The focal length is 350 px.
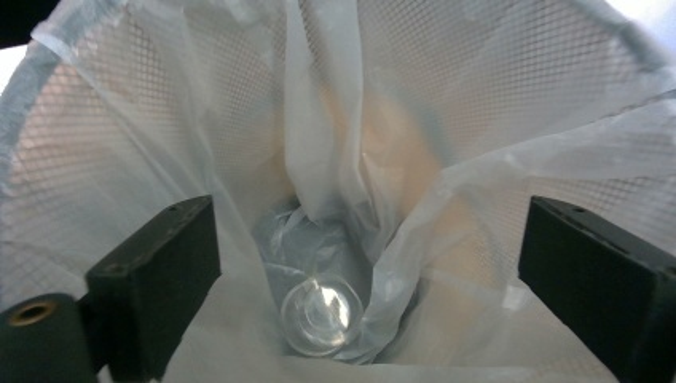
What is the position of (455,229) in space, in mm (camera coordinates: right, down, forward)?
(87, 28, 256)

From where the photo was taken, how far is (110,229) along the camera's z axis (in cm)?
13.4

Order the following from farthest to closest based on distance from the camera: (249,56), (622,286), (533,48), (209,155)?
(209,155)
(249,56)
(533,48)
(622,286)

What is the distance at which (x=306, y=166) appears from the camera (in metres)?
0.278

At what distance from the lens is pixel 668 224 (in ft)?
0.379

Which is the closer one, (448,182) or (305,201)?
(448,182)

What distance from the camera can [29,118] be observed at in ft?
0.339

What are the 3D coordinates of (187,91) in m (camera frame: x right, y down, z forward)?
(-0.072, -0.048, 0.167)

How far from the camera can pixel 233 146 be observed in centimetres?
23.0

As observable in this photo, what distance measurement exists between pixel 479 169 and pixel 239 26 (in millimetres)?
143

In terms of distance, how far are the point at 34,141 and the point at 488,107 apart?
20.1cm

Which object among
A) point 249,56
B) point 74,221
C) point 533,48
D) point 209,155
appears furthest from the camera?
point 209,155

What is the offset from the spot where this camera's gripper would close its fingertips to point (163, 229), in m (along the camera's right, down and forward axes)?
(-0.047, 0.002, -0.037)

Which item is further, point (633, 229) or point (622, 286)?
point (633, 229)

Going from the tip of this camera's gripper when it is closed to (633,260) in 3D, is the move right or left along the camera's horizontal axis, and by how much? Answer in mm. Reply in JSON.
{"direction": "right", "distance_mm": 46}

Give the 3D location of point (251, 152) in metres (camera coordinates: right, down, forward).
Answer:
(-0.063, -0.028, 0.254)

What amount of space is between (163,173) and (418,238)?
0.606 ft

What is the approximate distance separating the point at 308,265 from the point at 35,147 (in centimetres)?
26.1

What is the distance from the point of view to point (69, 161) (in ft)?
0.380

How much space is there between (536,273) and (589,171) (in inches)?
3.22

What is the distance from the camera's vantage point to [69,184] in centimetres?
11.6

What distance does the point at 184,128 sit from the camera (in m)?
0.177

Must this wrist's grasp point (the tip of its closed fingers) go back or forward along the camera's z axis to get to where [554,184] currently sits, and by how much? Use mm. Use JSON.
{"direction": "forward", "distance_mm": 52}

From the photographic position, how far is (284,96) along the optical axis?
8.61 inches

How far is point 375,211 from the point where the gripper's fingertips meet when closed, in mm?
189

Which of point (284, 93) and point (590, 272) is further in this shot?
point (284, 93)

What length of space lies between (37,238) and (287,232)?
0.847 feet
